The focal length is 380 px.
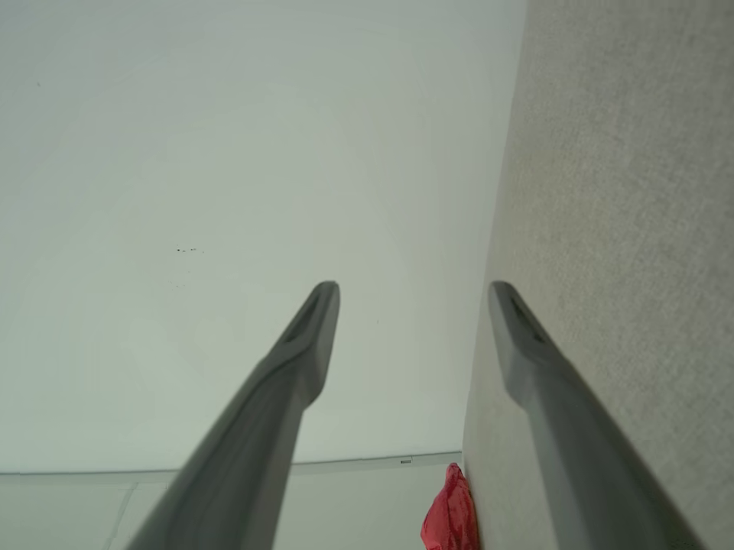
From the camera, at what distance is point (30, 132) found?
2.018 feet

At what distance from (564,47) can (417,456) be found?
1.17 m

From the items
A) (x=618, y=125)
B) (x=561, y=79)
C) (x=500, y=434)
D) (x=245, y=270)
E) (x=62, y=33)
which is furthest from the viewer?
(x=245, y=270)

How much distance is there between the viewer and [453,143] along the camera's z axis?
592 millimetres

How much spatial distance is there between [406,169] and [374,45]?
187 millimetres

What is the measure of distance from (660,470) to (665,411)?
0.03 meters

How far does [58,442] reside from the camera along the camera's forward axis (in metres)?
1.13

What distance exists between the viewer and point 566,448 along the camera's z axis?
60 millimetres

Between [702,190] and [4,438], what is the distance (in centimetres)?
161.3

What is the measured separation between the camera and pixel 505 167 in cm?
37.7

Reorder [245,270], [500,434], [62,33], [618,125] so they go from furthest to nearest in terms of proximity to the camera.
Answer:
[245,270] → [62,33] → [500,434] → [618,125]

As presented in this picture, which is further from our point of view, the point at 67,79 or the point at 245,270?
the point at 245,270

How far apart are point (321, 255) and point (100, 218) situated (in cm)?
38.9

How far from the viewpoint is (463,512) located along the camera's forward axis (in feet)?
1.73

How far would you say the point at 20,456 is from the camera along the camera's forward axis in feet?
3.85

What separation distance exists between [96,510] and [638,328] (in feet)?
4.17

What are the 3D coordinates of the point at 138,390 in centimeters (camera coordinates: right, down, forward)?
(-57.2, 29.1, 99.2)

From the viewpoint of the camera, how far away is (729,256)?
4.65 inches

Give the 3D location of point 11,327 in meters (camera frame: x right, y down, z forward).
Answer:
(-0.781, 0.115, 0.874)

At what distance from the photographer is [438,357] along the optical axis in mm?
886

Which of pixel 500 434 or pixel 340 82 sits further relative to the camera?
pixel 340 82

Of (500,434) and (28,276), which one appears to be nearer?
(500,434)

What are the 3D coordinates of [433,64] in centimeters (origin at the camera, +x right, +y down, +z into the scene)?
(9.6, -30.8, 52.8)
